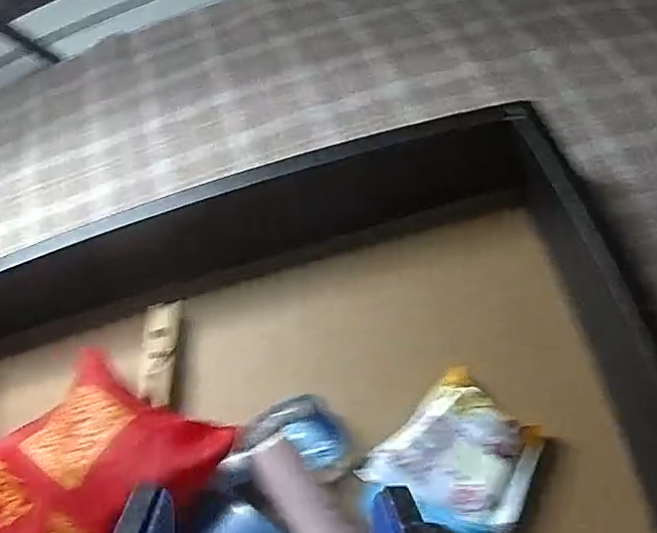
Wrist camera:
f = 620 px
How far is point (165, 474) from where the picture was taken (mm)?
198mm.
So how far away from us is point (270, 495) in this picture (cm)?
Depth: 20.6cm.
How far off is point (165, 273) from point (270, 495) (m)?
I get 0.127m.
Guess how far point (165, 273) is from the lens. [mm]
Point (165, 273) sits about 288mm away.
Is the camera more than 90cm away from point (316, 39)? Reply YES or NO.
NO
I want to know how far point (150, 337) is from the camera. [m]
I'd estimate 0.268m.
